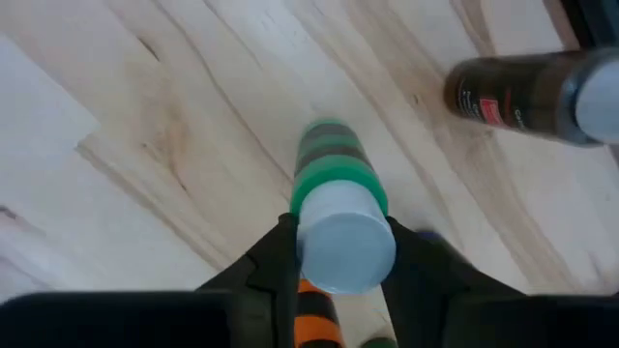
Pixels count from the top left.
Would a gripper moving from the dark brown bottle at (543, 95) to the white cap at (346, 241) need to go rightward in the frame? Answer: no
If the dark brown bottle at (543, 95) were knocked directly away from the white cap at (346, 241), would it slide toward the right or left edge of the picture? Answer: right
